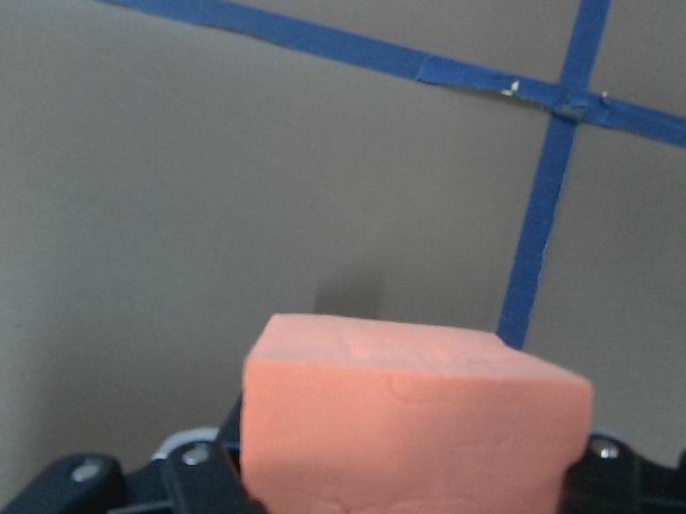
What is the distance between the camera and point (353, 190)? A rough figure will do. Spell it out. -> One hundred ninety-three millimetres.
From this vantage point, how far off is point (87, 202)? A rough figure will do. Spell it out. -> One hundred ninety-one millimetres.
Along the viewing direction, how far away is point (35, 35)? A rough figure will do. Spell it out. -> One hundred ninety millimetres.
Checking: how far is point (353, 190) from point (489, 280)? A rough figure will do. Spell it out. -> Fifty-seven millimetres.
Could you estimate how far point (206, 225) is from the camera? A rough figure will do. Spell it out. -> One hundred ninety-two millimetres.
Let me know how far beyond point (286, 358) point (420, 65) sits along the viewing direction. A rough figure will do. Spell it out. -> One hundred eight millimetres.
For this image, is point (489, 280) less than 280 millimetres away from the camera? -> Yes.
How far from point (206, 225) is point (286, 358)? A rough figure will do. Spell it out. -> One hundred seventeen millimetres.
